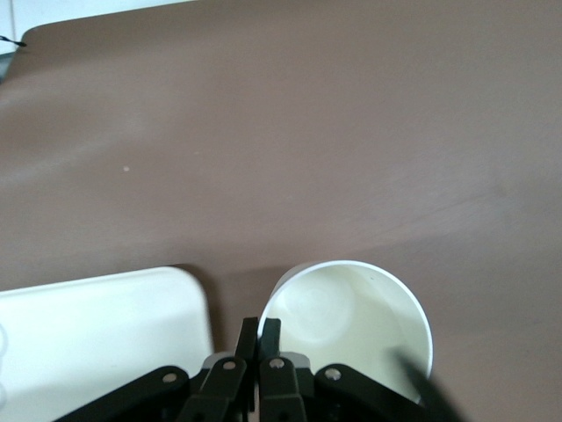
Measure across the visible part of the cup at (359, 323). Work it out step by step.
Actual size ~ 7.5 cm
Edges: (270, 297), (431, 344)
Apparent size = sqrt((431 - 270)**2 + (344 - 297)**2) = 168 px
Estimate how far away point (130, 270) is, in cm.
28.9
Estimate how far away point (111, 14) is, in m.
0.310
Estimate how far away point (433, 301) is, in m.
0.265
